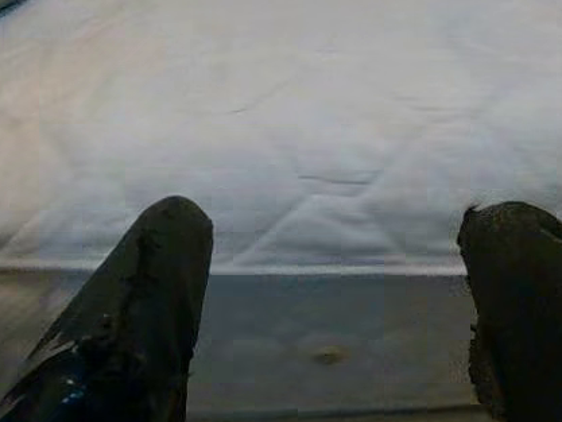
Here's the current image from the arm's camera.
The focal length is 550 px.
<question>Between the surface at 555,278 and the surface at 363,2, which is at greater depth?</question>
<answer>the surface at 363,2</answer>
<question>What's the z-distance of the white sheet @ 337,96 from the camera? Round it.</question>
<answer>approx. 18 inches</answer>
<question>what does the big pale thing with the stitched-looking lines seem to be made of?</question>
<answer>it looks like quilted fabric.</answer>
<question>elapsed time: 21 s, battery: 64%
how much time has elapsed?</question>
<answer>21 seconds have elapsed.</answer>
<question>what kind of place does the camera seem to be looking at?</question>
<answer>looks like a bed or mattress</answer>
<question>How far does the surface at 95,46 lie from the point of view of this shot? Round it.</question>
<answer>approx. 22 inches</answer>
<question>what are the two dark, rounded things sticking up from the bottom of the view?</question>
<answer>probably the gripper's fingers</answer>
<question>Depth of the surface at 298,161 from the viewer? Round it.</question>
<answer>approx. 17 inches</answer>
